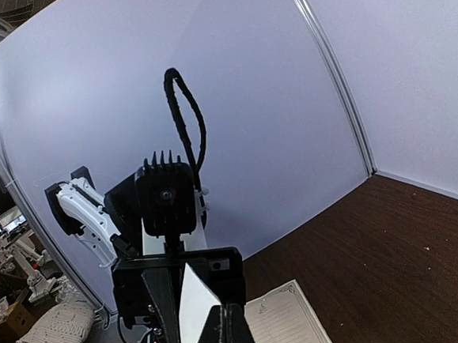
Input: how much to nudge the hand left or right for the paper at (289, 335)
(A) 12.8 cm to the right (B) 12.8 cm to the left
Output: A
Input: how far forward must the claw go to be level with the paper at (289, 335)
(A) 21.0 cm (B) 10.1 cm (C) 43.4 cm
Output: A
